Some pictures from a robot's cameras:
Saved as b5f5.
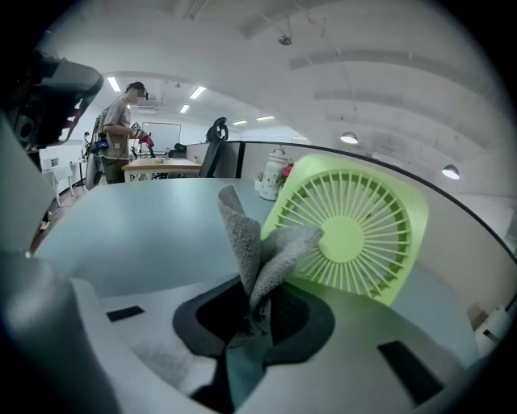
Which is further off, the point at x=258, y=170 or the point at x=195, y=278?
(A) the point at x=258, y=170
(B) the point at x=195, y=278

A

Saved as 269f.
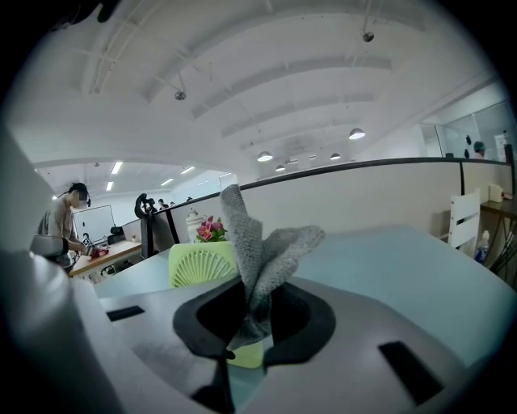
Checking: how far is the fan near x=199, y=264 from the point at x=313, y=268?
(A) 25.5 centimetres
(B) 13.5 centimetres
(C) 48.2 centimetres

A

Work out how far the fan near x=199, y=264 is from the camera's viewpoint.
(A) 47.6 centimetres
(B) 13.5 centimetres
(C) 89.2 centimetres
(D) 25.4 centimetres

B

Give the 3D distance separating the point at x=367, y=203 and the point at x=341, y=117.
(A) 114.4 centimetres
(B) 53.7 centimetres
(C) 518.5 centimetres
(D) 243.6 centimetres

C

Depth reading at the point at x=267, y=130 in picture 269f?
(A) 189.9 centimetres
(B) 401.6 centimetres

B

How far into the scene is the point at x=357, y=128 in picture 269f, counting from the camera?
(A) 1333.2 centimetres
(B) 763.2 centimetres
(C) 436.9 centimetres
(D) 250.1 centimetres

D

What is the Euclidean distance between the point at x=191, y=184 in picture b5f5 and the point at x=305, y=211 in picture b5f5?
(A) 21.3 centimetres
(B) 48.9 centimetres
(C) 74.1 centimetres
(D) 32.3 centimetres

B

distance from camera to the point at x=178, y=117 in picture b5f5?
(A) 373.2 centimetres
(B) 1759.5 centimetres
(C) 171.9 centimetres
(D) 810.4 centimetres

A

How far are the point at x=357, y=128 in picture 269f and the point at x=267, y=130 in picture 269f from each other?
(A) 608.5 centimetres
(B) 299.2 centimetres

B

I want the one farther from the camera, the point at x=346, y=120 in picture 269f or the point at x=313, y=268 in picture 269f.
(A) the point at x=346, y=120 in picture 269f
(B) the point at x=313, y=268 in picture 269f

A

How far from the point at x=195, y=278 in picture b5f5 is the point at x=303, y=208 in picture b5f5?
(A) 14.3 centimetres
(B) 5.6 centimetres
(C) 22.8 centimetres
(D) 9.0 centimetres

A

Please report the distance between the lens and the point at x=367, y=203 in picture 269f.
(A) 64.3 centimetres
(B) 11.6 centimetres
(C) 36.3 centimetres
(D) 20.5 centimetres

C

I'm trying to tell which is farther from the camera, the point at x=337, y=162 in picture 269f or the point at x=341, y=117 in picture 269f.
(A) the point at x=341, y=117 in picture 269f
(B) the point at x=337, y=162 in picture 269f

B

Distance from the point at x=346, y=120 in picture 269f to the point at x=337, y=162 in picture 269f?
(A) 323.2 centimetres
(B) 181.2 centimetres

B

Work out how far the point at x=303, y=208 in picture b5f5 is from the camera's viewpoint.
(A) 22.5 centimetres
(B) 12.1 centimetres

B

